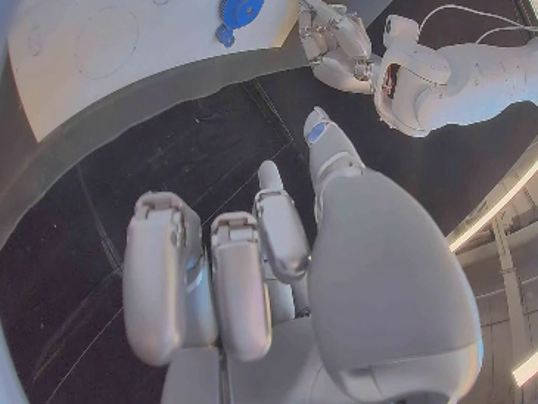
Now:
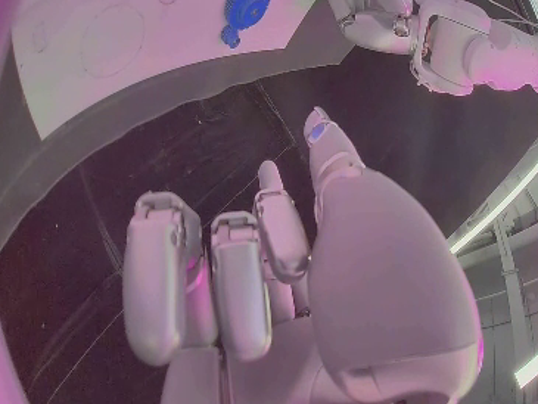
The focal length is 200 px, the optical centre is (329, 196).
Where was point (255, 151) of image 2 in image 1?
[253, 149]
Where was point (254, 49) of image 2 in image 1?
[250, 48]
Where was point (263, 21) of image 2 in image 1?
[258, 19]
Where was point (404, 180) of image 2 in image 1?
[402, 179]
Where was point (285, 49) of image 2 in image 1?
[281, 47]
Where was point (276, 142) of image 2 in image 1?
[274, 140]
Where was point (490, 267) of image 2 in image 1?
[488, 266]
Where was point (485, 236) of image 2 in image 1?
[483, 235]
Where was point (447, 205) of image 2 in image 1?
[446, 204]
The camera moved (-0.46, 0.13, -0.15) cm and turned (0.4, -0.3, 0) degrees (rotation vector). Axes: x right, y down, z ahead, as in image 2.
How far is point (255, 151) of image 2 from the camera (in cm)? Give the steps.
Match in image 1: (253, 149)
Lens distortion: too large to triangulate
Depth by eye ≈ 83.9 cm
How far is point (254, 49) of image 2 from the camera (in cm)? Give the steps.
Match in image 1: (250, 48)
Lens distortion: too large to triangulate
Depth by eye ≈ 28.7 cm
